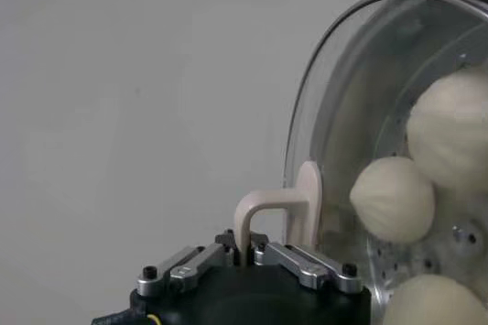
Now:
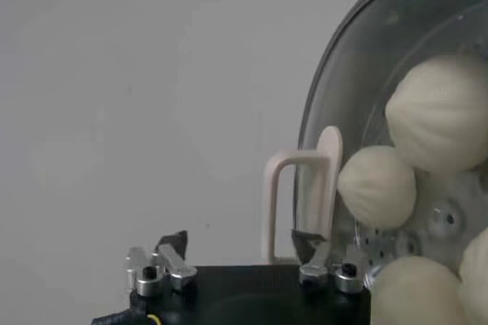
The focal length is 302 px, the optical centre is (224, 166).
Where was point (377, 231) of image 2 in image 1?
[391, 244]
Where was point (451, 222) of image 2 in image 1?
[474, 241]
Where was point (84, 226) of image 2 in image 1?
[89, 226]
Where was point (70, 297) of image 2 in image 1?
[74, 297]
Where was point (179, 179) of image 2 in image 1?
[186, 181]
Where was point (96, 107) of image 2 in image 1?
[103, 106]
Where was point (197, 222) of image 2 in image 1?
[203, 224]
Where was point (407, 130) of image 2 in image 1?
[431, 146]
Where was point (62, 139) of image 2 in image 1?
[68, 138]
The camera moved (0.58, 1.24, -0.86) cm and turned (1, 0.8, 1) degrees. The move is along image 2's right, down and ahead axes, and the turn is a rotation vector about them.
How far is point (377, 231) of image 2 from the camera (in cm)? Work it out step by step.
In image 1: (391, 244)
Lens distortion: small
Corrected for the turn = (391, 244) rotated by (-1, -0.8, -1) degrees = (388, 246)
Disparity in y = 246 - 231 = 15 px
Pixels from centre = 246 - 166 = 80 px
Depth = (focal length * move down - pixels from centre * move ahead) / disparity = (302 * 1.24 - 80 * (-0.86)) / 15 = (374.48 - (-68.8)) / 15 = 443.28 / 15 = 29.6 cm
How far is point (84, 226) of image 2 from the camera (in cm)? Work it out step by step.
In image 1: (89, 226)
Lens distortion: small
Corrected for the turn = (89, 226) rotated by (-1, -0.8, -1) degrees = (85, 234)
Disparity in y = 234 - 226 = 8 px, too small to triangulate
Estimated depth ≈ 50.8 cm
